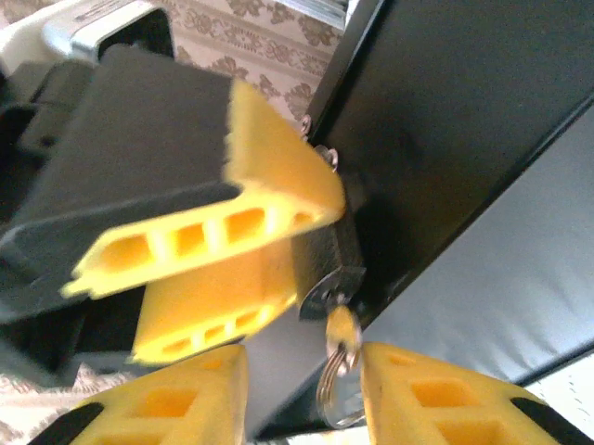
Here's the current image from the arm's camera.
Query: If you measured from the camera, would the spot at x=83, y=349 or the spot at x=156, y=37 be closer?
Result: spot at x=83, y=349
Query: If I'm looking through this camera, how far away is the spot at x=18, y=105? (Unit: centimeters) Digits only.
Result: 7.8
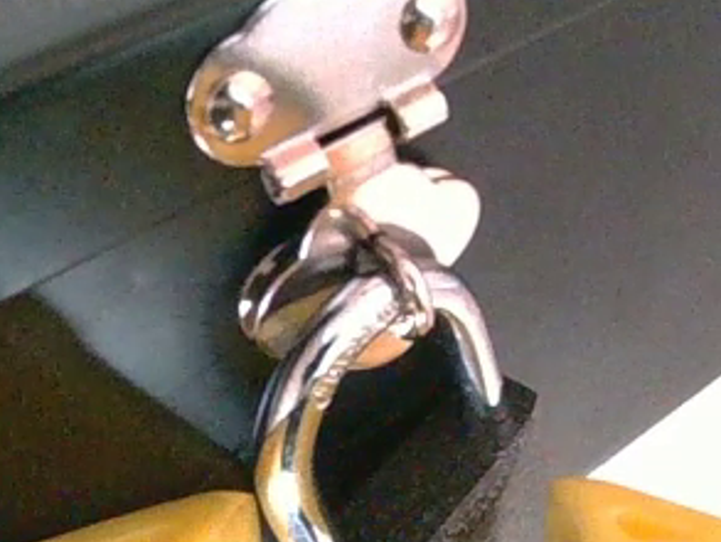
Query: If I'm looking through this camera, how far away is the spot at x=124, y=380? (Unit: centimeters) Digits only.
Result: 7.9
